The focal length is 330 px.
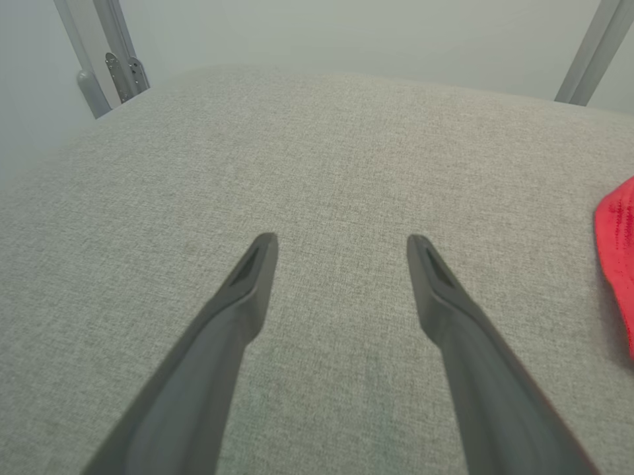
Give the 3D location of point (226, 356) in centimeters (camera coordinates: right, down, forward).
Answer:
(-2.0, 2.6, 7.2)

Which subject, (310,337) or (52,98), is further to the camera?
(52,98)

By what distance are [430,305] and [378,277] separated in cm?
9.1

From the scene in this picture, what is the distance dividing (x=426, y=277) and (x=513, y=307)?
4.11 inches

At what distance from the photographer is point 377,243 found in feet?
0.617

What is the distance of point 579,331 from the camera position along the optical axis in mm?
151

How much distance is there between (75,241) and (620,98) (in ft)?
2.907

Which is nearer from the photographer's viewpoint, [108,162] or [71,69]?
[108,162]

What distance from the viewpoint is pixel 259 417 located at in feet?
0.450

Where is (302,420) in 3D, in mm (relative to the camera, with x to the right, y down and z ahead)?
(-6, 76, 136)

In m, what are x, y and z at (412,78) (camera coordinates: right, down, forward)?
(0.199, -0.335, 0.657)

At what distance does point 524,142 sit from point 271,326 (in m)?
0.255

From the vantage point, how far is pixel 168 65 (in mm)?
780

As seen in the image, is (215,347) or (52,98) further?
(52,98)

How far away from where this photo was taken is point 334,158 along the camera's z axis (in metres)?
0.245

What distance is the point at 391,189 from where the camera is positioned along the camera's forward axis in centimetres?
21.9

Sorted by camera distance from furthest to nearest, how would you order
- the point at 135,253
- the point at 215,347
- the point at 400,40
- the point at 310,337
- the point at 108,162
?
the point at 400,40 → the point at 108,162 → the point at 135,253 → the point at 310,337 → the point at 215,347

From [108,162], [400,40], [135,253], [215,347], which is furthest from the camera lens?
[400,40]

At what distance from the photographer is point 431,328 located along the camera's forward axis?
0.085m

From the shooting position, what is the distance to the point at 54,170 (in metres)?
0.255

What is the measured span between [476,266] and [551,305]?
4.0 cm

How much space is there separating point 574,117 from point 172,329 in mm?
406

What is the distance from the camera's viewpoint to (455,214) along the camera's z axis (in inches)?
7.96
